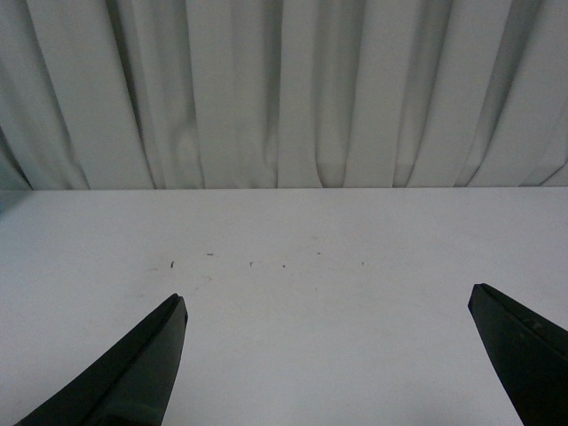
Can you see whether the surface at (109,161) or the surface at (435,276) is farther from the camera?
surface at (109,161)
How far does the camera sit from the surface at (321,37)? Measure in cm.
53.0
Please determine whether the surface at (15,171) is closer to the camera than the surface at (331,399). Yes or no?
No
